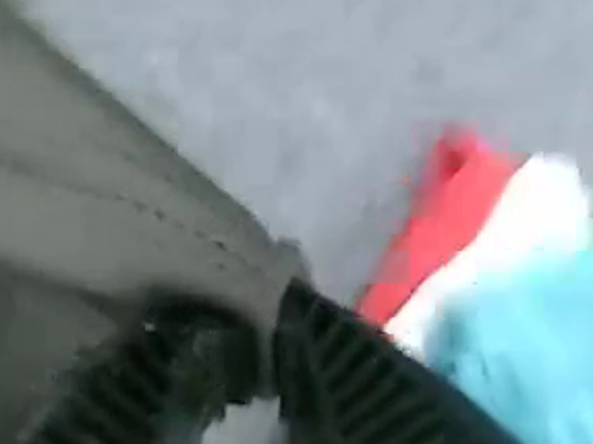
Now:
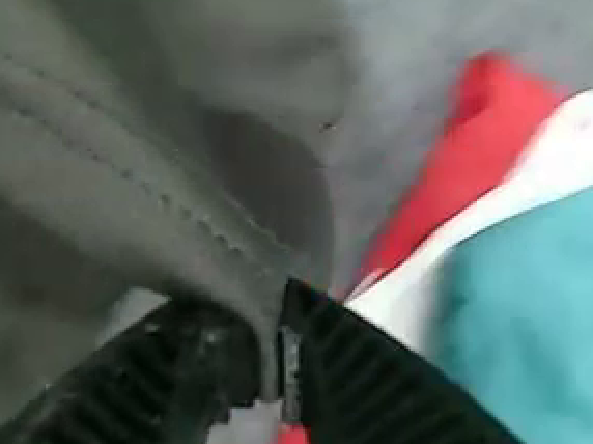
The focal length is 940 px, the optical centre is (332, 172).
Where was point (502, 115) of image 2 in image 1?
[474, 183]
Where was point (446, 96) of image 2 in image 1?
[416, 170]
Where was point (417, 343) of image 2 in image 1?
hidden
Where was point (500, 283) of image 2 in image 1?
[483, 333]
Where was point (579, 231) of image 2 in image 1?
[545, 288]
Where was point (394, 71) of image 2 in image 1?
[372, 146]
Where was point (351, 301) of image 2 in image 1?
hidden
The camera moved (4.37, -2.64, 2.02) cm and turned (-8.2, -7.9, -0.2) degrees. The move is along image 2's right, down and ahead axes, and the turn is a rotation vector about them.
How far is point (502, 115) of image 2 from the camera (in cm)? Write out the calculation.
Same point in image 1: (474, 183)
Lens distortion: small
With the camera's turn undone = (474, 183) rotated by (8.2, 7.9, 0.2) degrees = (613, 47)
Shift in x = 613 - 502 = 111 px
Pixels from centre = 613 - 332 = 281 px
Depth = (focal length * move right - pixels from centre * move ahead) / shift = (940 * 4.37 - 281 * 2.02) / 111 = (4107.8 - 567.62) / 111 = 3540.18 / 111 = 31.9 cm
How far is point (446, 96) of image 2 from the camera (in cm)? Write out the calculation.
Same point in image 1: (416, 170)
Lens distortion: small
With the camera's turn undone = (416, 170) rotated by (8.2, 7.9, 0.2) degrees = (551, 33)
Shift in x = 551 - 446 = 105 px
Pixels from centre = 551 - 332 = 219 px
Depth = (focal length * move right - pixels from centre * move ahead) / shift = (940 * 4.37 - 219 * 2.02) / 105 = (4107.8 - 442.38) / 105 = 3665.42 / 105 = 34.9 cm
